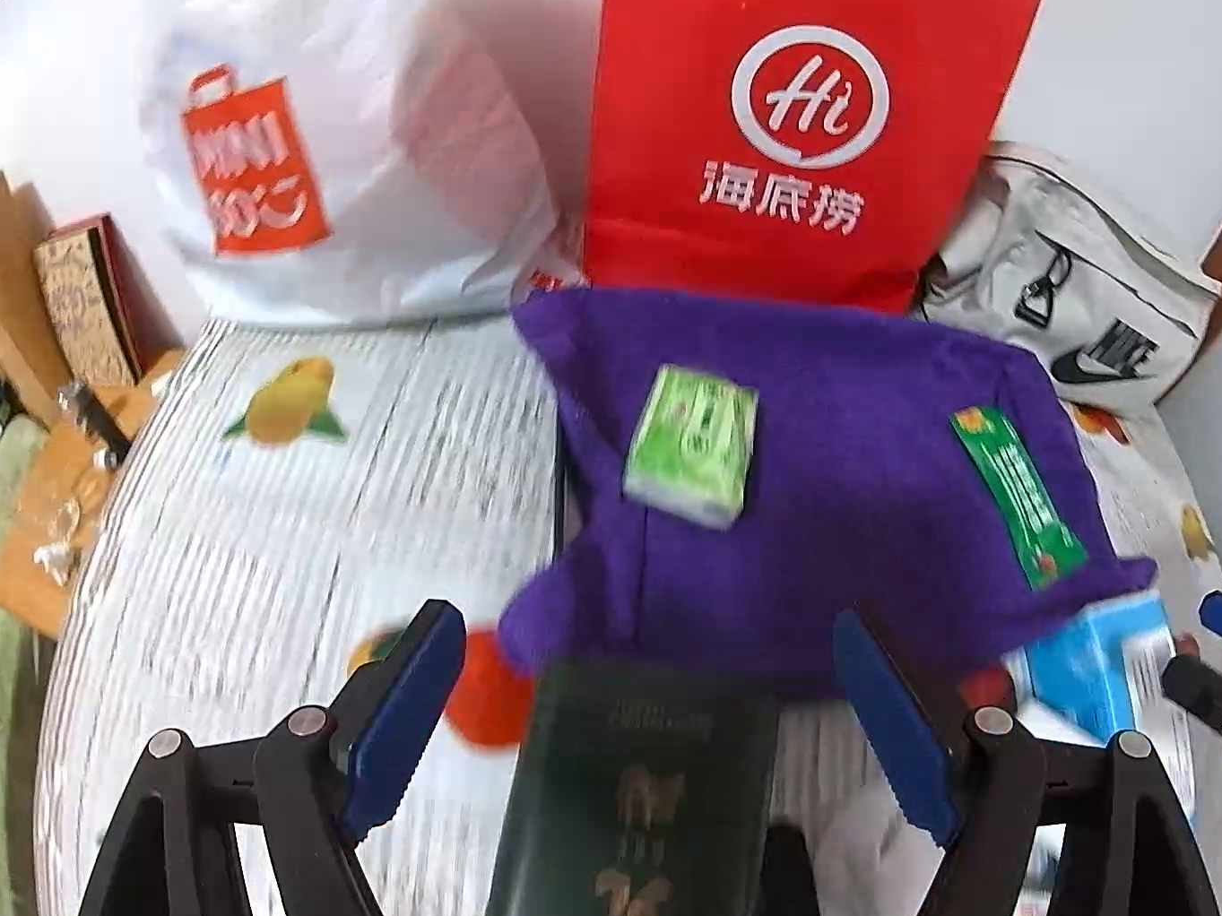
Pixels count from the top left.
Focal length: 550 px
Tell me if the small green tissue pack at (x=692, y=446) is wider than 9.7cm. no
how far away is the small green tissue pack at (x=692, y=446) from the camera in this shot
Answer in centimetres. Roughly 24.5cm from the viewpoint.
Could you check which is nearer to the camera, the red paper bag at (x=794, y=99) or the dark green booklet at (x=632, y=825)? The dark green booklet, it seems.
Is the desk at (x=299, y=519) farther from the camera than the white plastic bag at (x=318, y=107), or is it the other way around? the desk
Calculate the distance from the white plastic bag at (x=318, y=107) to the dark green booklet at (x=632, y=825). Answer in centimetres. 28.0cm
